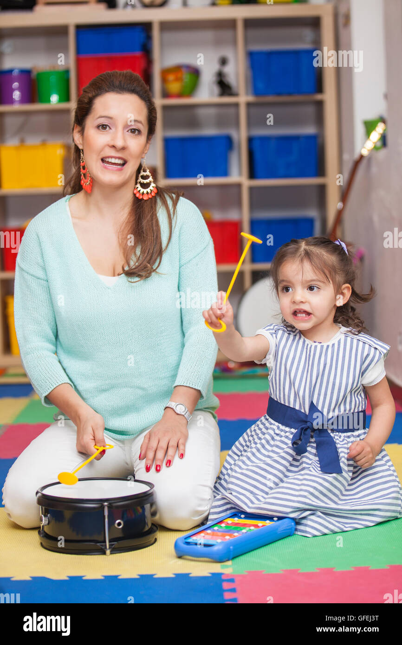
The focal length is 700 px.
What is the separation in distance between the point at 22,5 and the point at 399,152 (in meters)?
2.25

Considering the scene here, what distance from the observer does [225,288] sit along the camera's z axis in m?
4.13

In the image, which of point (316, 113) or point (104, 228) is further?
point (316, 113)

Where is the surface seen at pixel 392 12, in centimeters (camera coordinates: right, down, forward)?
(72, -117, 263)

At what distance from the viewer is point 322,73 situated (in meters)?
3.63

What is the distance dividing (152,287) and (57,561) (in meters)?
0.59

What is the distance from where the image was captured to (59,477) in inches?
50.7

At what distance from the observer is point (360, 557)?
1.21m

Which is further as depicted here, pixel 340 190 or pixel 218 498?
pixel 340 190

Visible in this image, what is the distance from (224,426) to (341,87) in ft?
7.07

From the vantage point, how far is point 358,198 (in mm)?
3324

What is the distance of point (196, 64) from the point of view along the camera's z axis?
3.90 meters

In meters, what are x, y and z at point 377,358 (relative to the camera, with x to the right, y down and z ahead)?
(0.36, 0.07, 1.42)

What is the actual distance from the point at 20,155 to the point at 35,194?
0.98ft

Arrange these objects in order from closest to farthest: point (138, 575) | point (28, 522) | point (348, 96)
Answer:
point (138, 575)
point (28, 522)
point (348, 96)

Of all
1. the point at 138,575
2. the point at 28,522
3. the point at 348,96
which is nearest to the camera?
the point at 138,575

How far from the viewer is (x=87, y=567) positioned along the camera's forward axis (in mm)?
1180

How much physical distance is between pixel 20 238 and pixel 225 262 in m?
1.12

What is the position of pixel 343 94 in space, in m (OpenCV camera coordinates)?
(0.72, -1.15, 3.54)

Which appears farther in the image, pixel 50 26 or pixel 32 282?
pixel 50 26

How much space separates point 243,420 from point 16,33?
8.75 ft

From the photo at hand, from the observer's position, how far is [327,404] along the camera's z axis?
142cm

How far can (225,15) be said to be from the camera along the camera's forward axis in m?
3.59
